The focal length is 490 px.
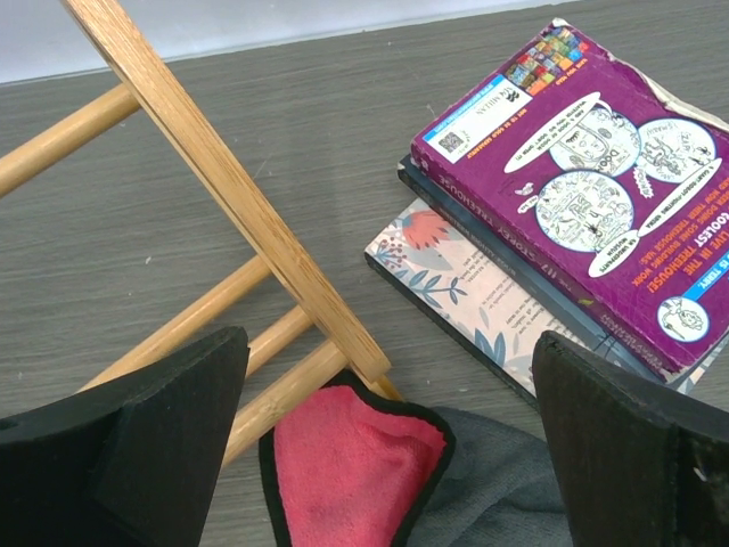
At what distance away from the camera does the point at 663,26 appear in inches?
15.62

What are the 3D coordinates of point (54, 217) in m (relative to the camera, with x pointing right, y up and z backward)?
(-0.246, 0.045, -0.407)

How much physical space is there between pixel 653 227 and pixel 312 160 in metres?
0.247

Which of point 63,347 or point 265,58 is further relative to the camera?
point 265,58

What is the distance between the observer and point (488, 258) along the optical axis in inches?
11.87

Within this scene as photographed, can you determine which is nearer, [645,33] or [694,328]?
[694,328]

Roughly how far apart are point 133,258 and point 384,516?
25.9 cm

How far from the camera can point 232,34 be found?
1.545 feet

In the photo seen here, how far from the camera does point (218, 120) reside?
1.398 feet

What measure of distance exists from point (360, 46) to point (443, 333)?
0.277 meters

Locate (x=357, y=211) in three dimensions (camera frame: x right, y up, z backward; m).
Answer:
(-0.005, 0.045, -0.364)

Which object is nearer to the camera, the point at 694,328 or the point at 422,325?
the point at 694,328

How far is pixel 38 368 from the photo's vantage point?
34.9 cm

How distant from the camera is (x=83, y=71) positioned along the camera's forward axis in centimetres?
48.9

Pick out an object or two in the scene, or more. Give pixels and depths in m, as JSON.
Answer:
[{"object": "floral book", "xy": [455, 286], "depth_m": 0.301}, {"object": "purple book", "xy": [625, 194], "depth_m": 0.260}]

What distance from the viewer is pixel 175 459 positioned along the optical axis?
0.105 metres

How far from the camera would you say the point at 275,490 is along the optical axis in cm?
28.6

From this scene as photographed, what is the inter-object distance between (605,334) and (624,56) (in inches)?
10.35
